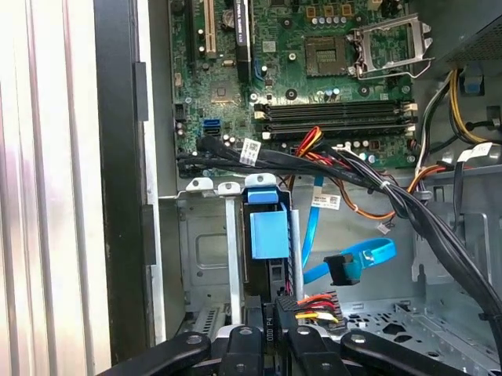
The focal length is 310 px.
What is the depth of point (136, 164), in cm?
15.9
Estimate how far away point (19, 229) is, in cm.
33.2
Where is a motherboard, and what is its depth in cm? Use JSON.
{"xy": [263, 74], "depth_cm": 31.4}
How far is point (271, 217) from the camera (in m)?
0.176
